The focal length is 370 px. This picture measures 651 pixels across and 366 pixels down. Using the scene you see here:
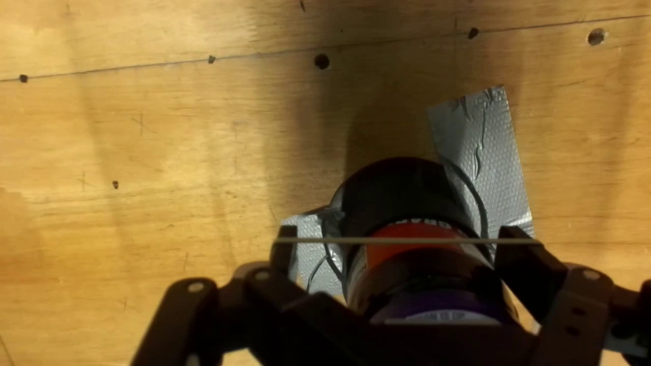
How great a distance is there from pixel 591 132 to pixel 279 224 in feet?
0.697

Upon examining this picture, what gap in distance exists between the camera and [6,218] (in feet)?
0.915

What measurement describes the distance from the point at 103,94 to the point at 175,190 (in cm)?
7.8

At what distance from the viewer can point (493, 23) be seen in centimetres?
21.9

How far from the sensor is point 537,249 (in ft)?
0.435

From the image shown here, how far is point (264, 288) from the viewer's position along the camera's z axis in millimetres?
108

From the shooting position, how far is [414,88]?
0.233m

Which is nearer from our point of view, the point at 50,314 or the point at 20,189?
the point at 20,189

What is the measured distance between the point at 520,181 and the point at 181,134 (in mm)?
228

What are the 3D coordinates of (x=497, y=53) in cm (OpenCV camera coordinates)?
(10.2, -7.9, 22.4)

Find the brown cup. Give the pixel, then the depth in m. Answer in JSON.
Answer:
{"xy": [417, 272], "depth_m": 0.146}

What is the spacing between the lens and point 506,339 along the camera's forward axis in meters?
0.090

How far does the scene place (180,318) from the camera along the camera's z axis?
0.309 feet

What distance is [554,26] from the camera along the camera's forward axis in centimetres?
21.8

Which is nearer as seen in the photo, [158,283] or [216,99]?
[216,99]

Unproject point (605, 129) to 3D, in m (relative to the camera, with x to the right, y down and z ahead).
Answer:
(0.174, -0.035, 0.234)

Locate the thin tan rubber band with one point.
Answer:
(325, 240)

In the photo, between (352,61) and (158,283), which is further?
(158,283)

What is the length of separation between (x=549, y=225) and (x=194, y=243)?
252 mm
